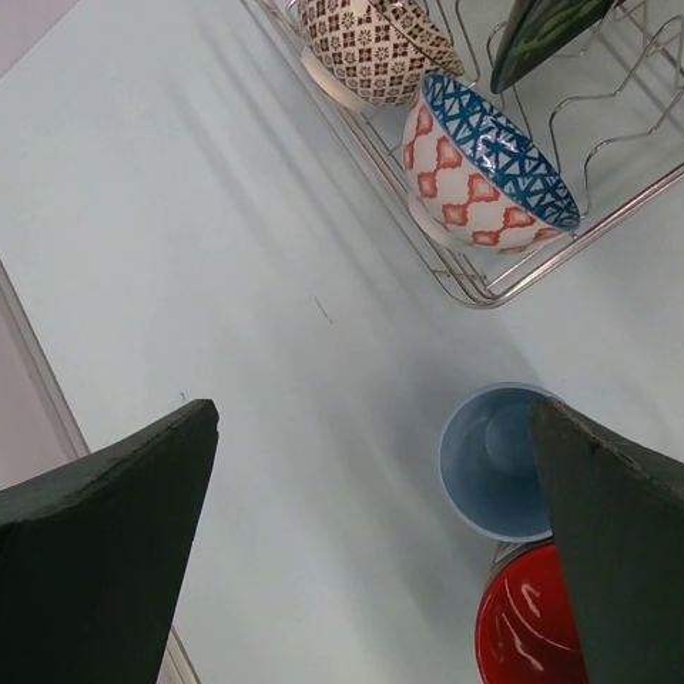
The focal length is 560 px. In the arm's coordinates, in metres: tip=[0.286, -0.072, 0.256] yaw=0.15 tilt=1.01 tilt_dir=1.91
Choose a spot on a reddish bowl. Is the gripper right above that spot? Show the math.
Reddish bowl: pixel (526, 640)
Spot straight below the gripper: (466, 401)
Offset right in the image ≈ 0.021 m
Offset up in the image ≈ -0.141 m
Image right, in the arm's axes = (cos(yaw), sin(yaw)) = (cos(0.15), sin(0.15)) = (0.989, 0.149)
Image up, in the arm's axes = (-sin(yaw), cos(yaw)) = (-0.149, 0.989)
Move = offset right * image right + offset up * image up = 0.021 * (0.989, 0.149) + (-0.141) * (-0.149, 0.989) = (0.042, -0.136) m
Goal = tip + move = (0.286, -0.072) + (0.042, -0.136) = (0.328, -0.208) m
Distance to move = sqrt(0.042^2 + (-0.136)^2) = 0.142 m
Lined up (within 0.02 m)? 0.142 >= 0.02, so no
